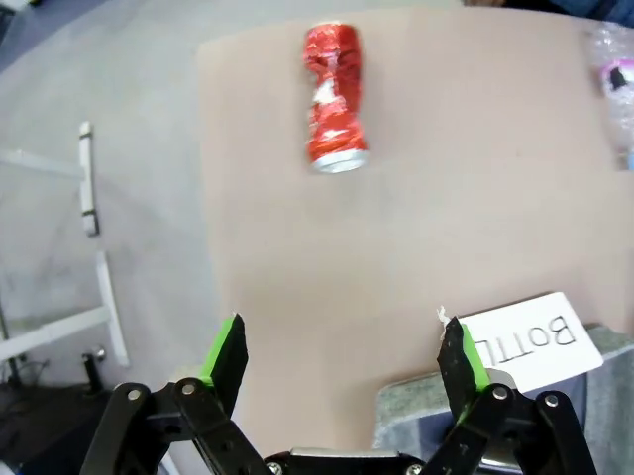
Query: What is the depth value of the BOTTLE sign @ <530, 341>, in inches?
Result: Estimated at 9.8in.
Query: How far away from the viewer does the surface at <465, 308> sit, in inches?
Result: The camera is 12.3in from the surface at <465, 308>.
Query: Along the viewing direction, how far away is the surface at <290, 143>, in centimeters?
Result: That's 31.7cm.
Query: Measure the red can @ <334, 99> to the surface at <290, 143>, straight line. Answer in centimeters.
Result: Just about 5.9cm.
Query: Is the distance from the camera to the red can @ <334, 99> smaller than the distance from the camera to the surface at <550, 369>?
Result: nope
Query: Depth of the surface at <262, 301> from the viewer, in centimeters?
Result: It's roughly 32.5cm from the lens.
